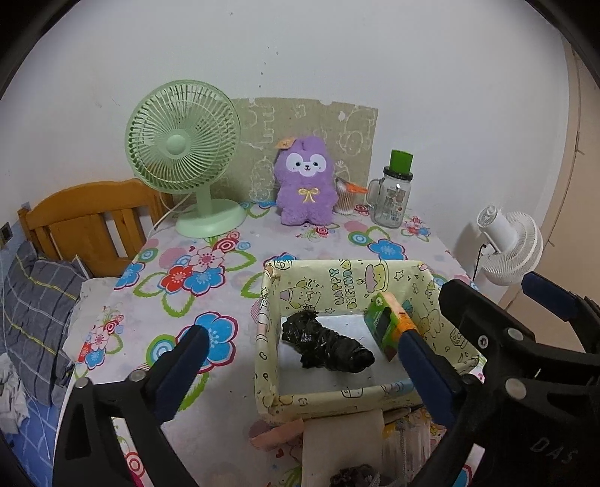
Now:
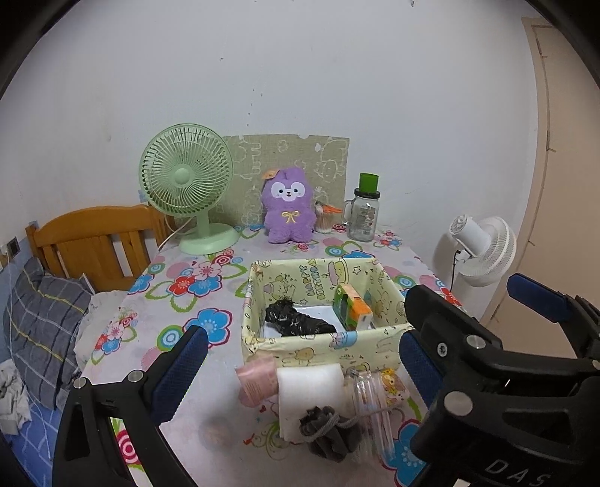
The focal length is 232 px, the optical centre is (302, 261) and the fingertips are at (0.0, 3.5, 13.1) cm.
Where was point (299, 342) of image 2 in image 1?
[339, 402]
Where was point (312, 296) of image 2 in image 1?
[341, 304]
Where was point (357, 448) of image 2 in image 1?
out of view
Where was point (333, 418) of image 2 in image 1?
[374, 483]
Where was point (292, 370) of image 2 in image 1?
[323, 424]
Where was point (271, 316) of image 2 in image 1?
[290, 335]
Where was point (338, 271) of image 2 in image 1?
[377, 276]
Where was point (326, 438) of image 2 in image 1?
out of view
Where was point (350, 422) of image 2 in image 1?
[393, 484]
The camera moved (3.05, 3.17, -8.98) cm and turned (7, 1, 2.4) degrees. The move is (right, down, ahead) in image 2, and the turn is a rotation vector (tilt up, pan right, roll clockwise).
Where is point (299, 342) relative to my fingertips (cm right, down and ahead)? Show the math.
In image 1: (339, 402)
Lens distortion: too large to triangulate
Depth by eye ≈ 21.0 cm
Right of the camera ≈ -0.3 cm
Down from the camera ≈ 7.7 cm
Offset = (right, down, depth) − fingertips = (-0.3, 7.7, 21.0) − (0.0, 3.5, 13.1) = (-0.3, 4.2, 7.9) cm
Would closing now pinch that exact spot? no
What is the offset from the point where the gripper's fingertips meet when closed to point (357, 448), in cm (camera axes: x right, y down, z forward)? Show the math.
In image 1: out of view, so can't triangulate
Depth by eye ≈ 15.5 cm
Right of the camera ≈ 5.0 cm
Down from the camera ≈ 17.1 cm
Offset = (right, down, depth) − fingertips = (5.0, 17.1, 15.5) − (0.0, 3.5, 13.1) = (5.0, 13.6, 2.4) cm
Would closing now pinch that exact spot? no
